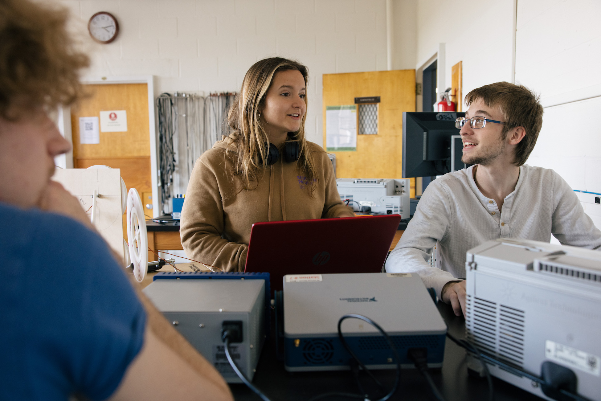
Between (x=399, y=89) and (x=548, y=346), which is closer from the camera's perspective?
(x=548, y=346)

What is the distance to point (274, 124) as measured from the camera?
149cm

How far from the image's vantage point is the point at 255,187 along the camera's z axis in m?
1.41

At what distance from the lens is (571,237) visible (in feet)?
4.44

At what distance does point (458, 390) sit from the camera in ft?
2.10

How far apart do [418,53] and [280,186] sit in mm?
3122

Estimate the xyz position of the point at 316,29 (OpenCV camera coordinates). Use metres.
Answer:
(0.17, -1.85, 4.00)

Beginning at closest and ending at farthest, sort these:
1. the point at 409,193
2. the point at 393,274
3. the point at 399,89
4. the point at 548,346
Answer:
the point at 548,346, the point at 393,274, the point at 409,193, the point at 399,89

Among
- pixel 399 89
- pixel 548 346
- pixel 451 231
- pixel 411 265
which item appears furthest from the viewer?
pixel 399 89

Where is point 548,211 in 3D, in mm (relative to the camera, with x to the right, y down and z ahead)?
(920, 42, 1370)

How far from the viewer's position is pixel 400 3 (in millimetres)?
3926

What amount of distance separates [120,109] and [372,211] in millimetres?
3219

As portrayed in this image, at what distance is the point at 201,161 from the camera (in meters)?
1.38

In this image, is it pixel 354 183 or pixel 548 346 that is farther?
pixel 354 183

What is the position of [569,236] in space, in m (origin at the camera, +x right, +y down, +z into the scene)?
(0.99, 0.13, 1.36)

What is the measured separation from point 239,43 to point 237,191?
10.5ft

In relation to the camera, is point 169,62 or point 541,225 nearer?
point 541,225

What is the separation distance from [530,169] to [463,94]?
1.44 m

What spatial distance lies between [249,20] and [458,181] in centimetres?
342

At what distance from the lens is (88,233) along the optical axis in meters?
0.34

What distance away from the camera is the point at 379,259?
1.02m

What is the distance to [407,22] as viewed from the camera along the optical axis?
3.96m

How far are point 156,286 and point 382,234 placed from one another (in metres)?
0.56
